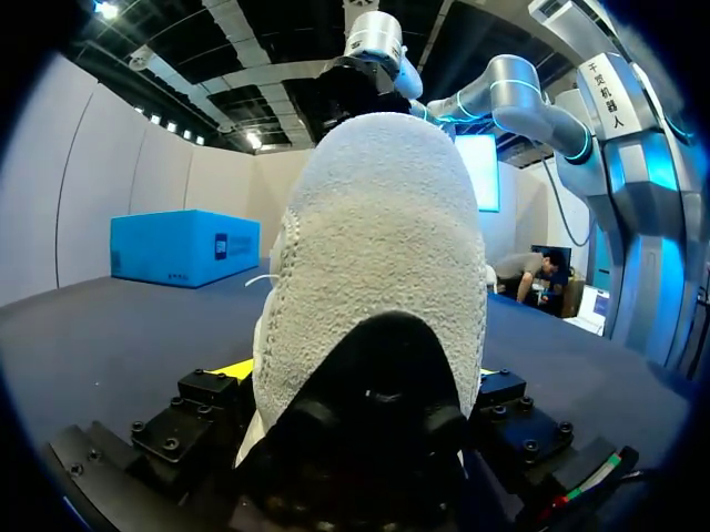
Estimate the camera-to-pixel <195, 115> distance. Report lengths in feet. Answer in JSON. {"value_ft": 11.5}
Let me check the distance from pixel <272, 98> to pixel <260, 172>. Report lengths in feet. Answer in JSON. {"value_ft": 8.4}
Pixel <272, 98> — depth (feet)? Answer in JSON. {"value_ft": 11.6}
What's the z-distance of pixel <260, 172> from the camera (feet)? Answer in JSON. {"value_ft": 8.2}
